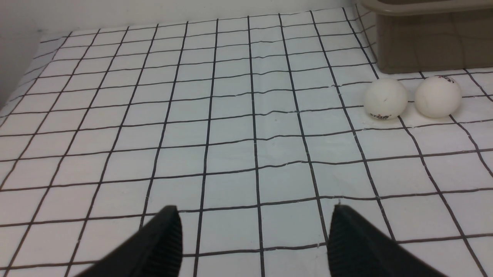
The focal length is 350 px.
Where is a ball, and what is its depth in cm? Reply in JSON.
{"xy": [439, 96], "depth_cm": 31.6}
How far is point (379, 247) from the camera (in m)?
0.087
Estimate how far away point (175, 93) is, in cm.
41.1
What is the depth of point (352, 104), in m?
0.367
